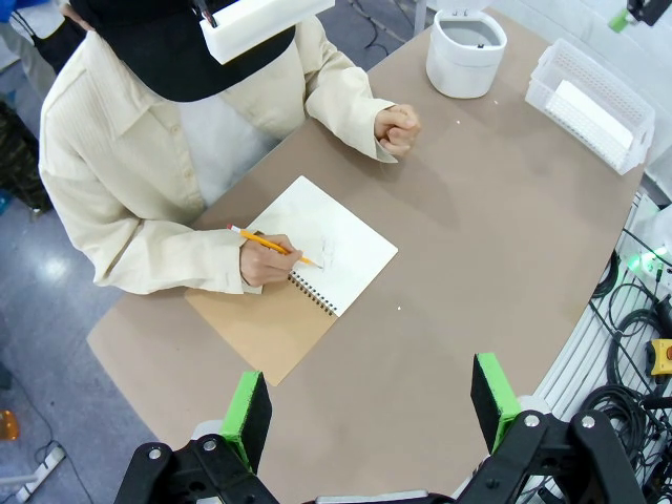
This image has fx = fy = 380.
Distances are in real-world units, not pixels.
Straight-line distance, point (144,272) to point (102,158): 0.182 m.
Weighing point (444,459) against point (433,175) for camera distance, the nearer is point (444,459).
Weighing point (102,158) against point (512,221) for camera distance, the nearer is point (102,158).
